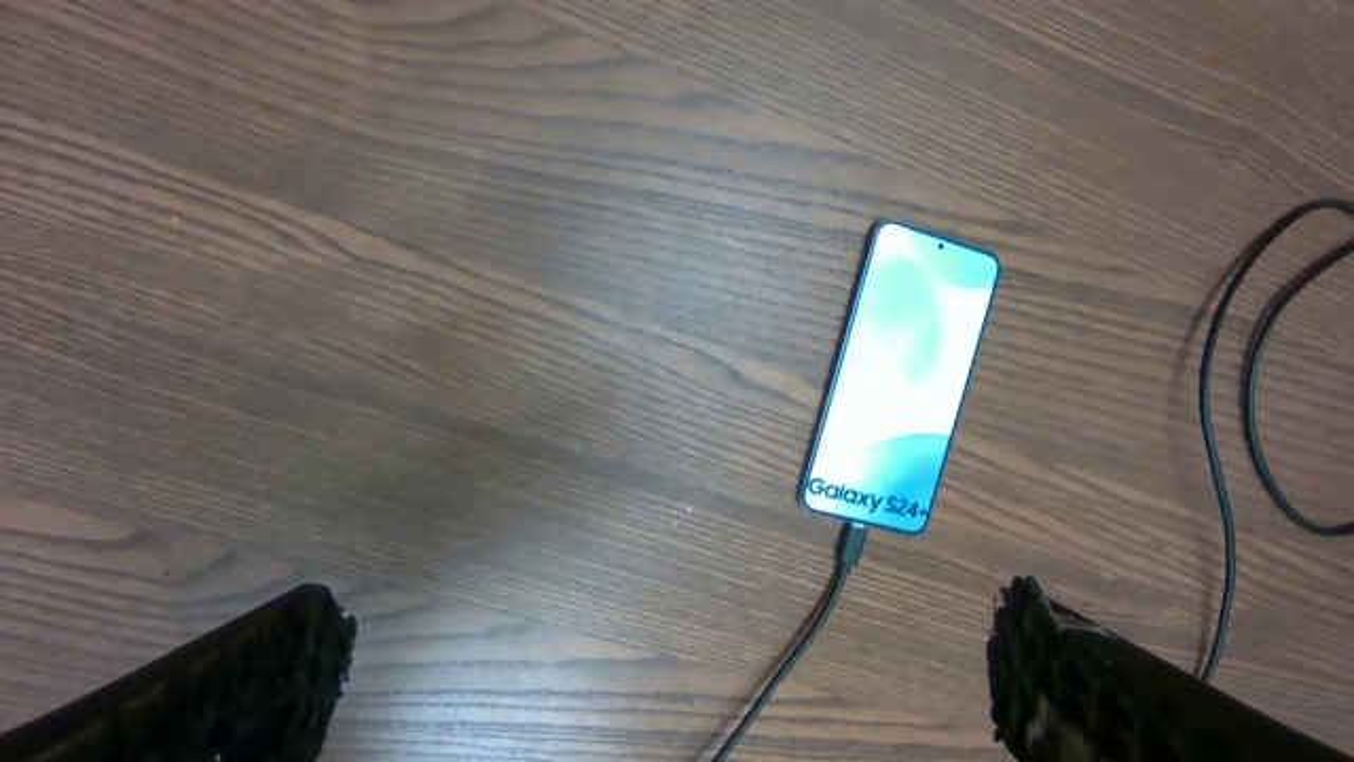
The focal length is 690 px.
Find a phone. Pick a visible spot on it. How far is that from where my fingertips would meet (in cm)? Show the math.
Where the fingertips would meet: pixel (671, 625), depth ≈ 9.5 cm
Phone: pixel (927, 278), depth ≈ 36.1 cm
Forward = object depth - fingertip depth = 36.1 - 9.5 = 26.6 cm
Right of the fingertips ≈ 13.2 cm
Down from the fingertips ≈ -8.8 cm
Distance = sqrt(forward^2 + right^2 + down^2) = sqrt(26.6^2 + 13.2^2 + (-8.8)^2) = 31.0 cm
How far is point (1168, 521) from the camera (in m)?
0.413
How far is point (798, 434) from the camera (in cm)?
36.4
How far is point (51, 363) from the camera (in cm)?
29.8
